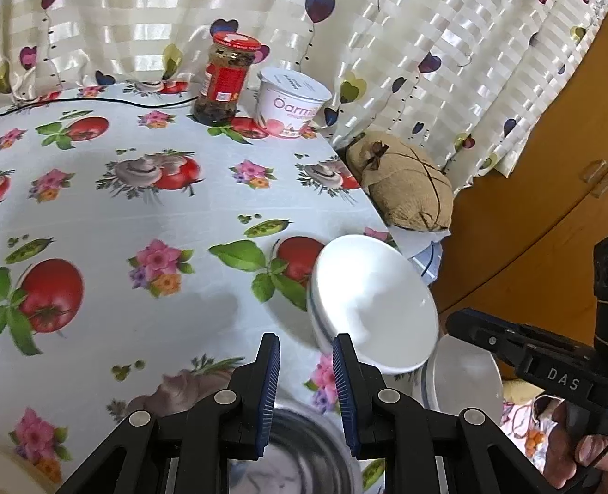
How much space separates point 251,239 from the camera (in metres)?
0.274

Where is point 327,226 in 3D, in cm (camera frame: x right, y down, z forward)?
(2.7, -2.4, 33.0)

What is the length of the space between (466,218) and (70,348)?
1046 mm

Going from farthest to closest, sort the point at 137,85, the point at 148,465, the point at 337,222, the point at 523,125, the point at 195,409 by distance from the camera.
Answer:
the point at 523,125 → the point at 137,85 → the point at 337,222 → the point at 195,409 → the point at 148,465

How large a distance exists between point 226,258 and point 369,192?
452mm

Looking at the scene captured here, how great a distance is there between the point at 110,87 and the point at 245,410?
0.537m

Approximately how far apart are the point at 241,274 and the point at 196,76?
1.328 ft

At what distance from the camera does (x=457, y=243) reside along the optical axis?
91.1 cm

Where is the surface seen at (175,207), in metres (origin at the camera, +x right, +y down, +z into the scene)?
(-0.127, -0.041, 0.261)

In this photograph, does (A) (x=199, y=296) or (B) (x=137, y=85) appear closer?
(A) (x=199, y=296)

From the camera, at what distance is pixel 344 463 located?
0.144 meters

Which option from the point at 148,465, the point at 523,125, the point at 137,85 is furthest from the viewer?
the point at 523,125

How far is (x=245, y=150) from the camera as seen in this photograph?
0.364 meters

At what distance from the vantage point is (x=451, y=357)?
21.5cm

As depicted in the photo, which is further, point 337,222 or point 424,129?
point 424,129

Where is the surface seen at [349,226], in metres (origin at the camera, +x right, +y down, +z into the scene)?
(0.056, -0.025, 0.347)

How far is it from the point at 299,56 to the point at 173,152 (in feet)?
1.079

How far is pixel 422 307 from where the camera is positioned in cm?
21.4

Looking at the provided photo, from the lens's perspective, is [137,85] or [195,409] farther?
[137,85]

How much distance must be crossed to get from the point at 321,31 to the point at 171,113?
0.298m

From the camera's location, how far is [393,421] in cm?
6.5

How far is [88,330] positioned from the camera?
16.0 cm

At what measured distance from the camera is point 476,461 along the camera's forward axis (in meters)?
0.043
